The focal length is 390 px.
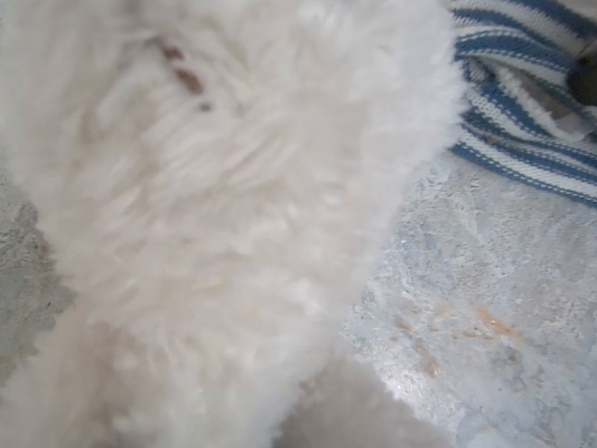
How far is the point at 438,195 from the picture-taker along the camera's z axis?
22.8 centimetres

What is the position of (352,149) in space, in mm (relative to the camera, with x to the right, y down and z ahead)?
(8, -12, 71)

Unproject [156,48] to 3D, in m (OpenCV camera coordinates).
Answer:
(-0.021, -0.024, 0.053)

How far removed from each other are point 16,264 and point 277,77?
0.154 metres

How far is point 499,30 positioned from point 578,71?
0.128 feet

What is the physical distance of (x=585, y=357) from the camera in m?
0.243

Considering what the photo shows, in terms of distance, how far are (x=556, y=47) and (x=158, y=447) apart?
0.241 meters

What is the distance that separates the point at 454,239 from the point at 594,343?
3.46 inches

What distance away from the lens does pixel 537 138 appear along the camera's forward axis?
233 millimetres

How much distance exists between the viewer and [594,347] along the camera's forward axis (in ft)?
0.808

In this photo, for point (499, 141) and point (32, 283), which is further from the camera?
point (499, 141)

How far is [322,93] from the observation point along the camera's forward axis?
66mm

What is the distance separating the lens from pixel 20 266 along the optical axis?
0.149 metres

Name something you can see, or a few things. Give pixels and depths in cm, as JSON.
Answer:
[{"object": "teddy bear", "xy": [210, 139], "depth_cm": 5.6}]

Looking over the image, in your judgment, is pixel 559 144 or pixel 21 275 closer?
pixel 21 275

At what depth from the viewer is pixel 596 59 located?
212 mm

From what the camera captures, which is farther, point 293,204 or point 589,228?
point 589,228

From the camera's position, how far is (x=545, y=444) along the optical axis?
22.8 cm
